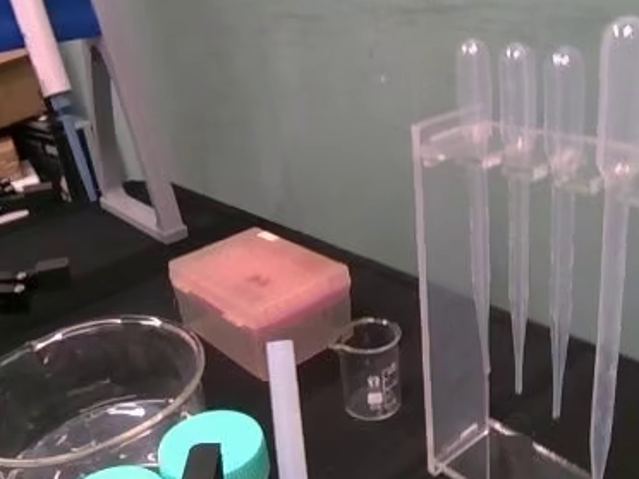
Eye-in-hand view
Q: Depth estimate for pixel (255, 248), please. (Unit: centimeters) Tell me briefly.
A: Pixel (255, 248) is at a depth of 50.9 cm.
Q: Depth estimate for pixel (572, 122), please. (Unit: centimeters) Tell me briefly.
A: Pixel (572, 122) is at a depth of 23.7 cm.
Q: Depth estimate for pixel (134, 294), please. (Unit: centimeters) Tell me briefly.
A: Pixel (134, 294) is at a depth of 57.5 cm.
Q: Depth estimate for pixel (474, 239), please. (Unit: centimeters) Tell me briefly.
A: Pixel (474, 239) is at a depth of 30.6 cm.
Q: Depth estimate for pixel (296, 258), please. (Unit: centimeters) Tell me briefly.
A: Pixel (296, 258) is at a depth of 48.5 cm.
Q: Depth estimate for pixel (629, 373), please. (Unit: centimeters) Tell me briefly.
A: Pixel (629, 373) is at a depth of 41.0 cm.
